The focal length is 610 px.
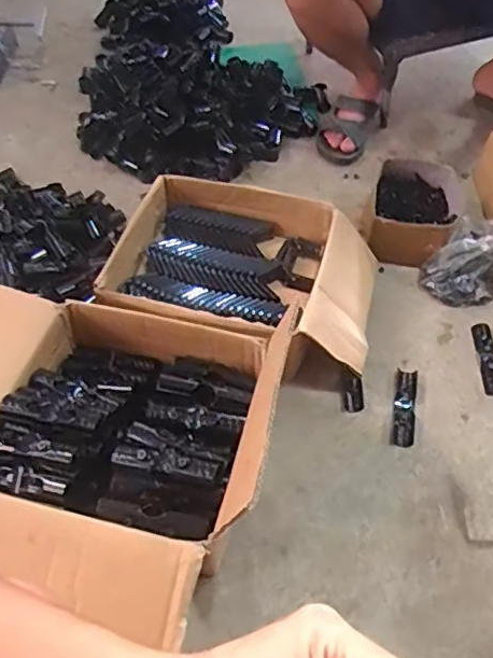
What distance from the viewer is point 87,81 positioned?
1.44 m

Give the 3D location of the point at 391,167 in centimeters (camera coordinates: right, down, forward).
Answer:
(28.4, -31.7, 117.8)

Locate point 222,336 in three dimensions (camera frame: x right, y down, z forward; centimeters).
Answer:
(-3.4, 1.0, 88.1)

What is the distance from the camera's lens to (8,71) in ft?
4.77

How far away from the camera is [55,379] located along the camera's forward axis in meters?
0.84

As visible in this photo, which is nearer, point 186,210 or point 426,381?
point 426,381

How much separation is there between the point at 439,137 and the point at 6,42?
3.705 feet

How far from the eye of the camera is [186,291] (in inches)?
39.79

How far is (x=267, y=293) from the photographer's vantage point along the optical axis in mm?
1016

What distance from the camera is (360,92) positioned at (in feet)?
4.40

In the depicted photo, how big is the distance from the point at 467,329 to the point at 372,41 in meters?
0.62

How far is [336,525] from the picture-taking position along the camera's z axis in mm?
841

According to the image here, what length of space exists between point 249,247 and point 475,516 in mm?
561

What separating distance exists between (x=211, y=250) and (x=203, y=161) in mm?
286

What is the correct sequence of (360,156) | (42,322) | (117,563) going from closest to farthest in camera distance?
(117,563)
(42,322)
(360,156)

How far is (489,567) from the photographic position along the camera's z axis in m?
0.81

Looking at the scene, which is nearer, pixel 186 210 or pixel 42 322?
pixel 42 322

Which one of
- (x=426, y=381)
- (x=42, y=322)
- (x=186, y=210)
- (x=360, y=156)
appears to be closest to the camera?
(x=42, y=322)

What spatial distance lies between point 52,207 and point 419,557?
836 mm

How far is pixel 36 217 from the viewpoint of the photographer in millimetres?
1111

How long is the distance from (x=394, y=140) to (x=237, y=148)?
1.200ft

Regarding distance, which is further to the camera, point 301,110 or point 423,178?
point 301,110

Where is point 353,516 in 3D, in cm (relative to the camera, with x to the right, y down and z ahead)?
(14.5, 25.1, 84.6)
